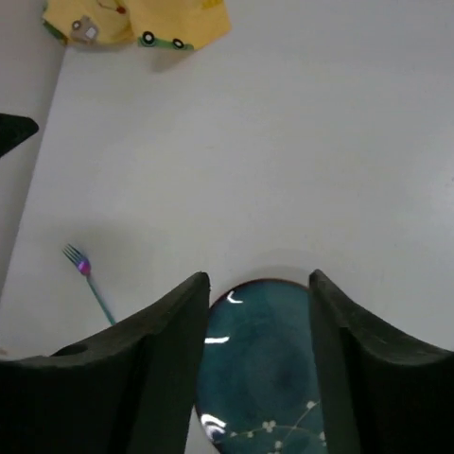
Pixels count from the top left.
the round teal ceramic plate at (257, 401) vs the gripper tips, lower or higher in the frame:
lower
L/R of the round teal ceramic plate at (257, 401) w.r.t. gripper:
left
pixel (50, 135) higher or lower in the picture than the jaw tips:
higher
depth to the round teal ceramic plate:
42.5 cm
